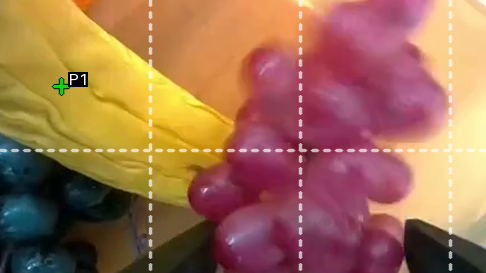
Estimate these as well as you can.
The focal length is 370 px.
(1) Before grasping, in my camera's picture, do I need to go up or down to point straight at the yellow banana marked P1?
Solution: Head up to aim at the yellow banana marked P1.
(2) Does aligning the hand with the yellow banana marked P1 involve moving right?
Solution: Nope
